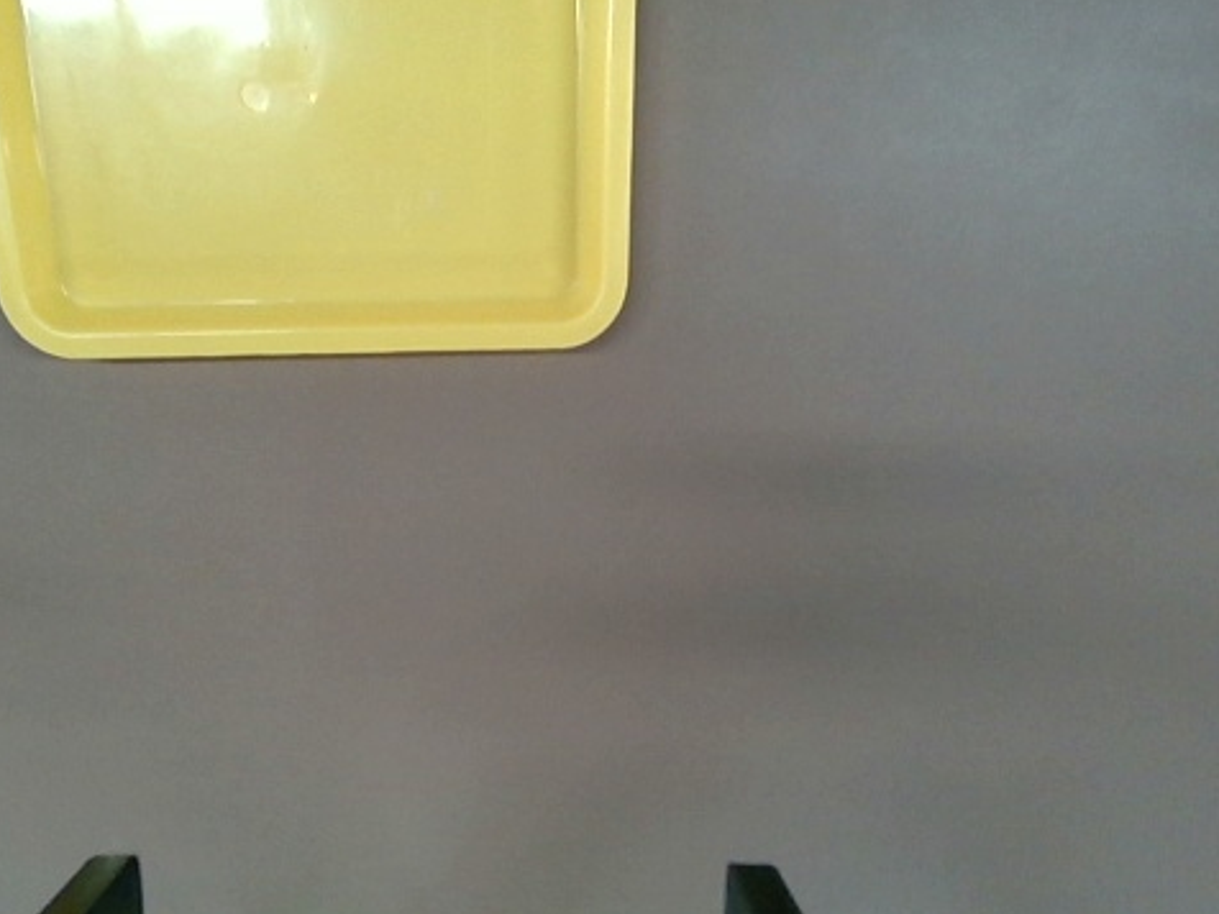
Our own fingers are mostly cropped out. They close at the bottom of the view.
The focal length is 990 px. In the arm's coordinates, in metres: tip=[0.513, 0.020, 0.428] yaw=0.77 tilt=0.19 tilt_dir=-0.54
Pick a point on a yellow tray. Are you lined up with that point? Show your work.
Yellow tray: at (285, 313)
Where the gripper would land: (442, 402)
Gap right in the image ≈ -0.085 m
Gap up in the image ≈ 0.053 m
Image right, in the arm's axes = (cos(yaw), sin(yaw)) = (cos(0.77), sin(0.77)) = (0.718, 0.696)
Image up, in the arm's axes = (-sin(yaw), cos(yaw)) = (-0.696, 0.718)
Move = gap right * image right + gap up * image up = -0.085 * (0.718, 0.696) + 0.053 * (-0.696, 0.718) = (-0.098, -0.021) m
Target = tip + move = (0.513, 0.020) + (-0.098, -0.021) = (0.415, -0.001) m
Length of the move = sqrt((-0.098)^2 + (-0.021)^2) = 0.100 m
Lined up (within 0.02 m)? 0.100 >= 0.02, so no
